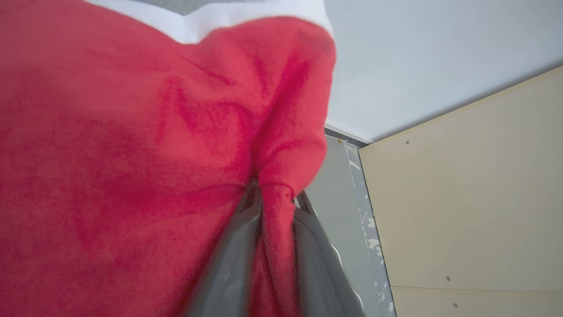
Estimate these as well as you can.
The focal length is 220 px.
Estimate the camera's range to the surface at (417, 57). 50.0 cm
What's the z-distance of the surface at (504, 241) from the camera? 46.0 cm
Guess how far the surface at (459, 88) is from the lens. 60.5 cm
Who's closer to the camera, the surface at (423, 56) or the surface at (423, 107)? the surface at (423, 56)
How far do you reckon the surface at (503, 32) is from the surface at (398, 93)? 24.5 cm
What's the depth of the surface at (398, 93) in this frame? 62.0 cm
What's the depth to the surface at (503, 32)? 43.8 cm
